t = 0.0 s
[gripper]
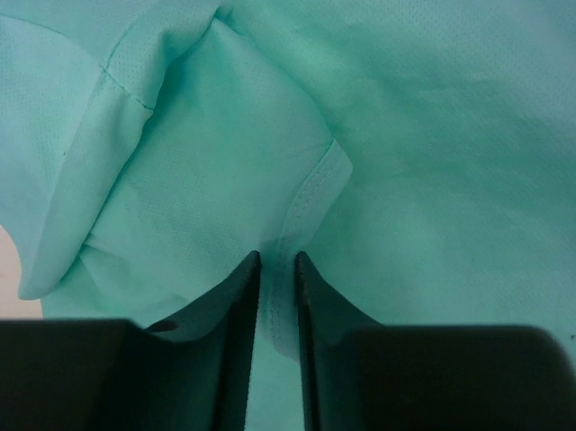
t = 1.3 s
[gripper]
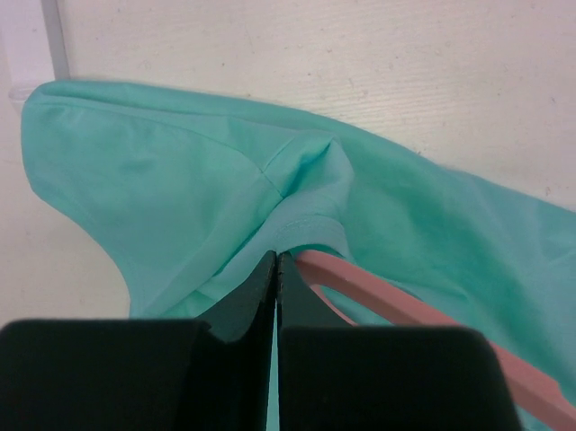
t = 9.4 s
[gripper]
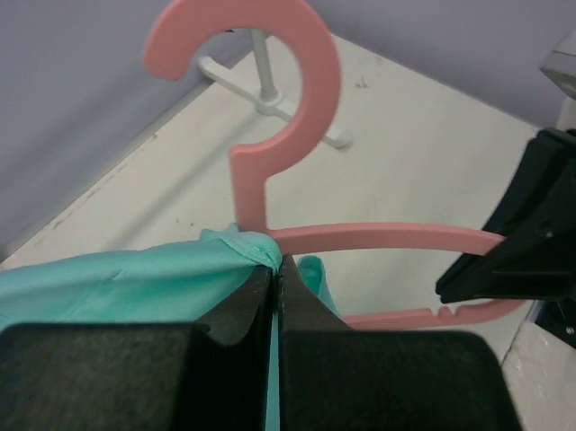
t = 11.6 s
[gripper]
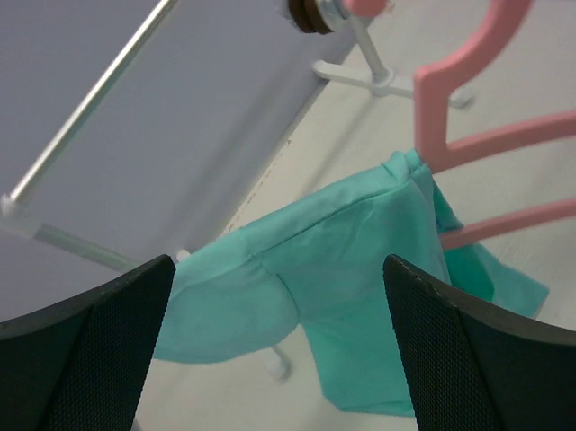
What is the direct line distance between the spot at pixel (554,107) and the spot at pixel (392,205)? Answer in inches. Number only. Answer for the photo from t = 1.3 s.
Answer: 5.5
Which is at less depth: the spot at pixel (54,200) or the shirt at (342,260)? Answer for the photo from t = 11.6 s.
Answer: shirt at (342,260)
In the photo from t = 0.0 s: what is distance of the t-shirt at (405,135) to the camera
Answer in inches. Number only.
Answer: 5.2
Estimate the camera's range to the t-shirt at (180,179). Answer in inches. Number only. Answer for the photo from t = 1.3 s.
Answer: 9.9
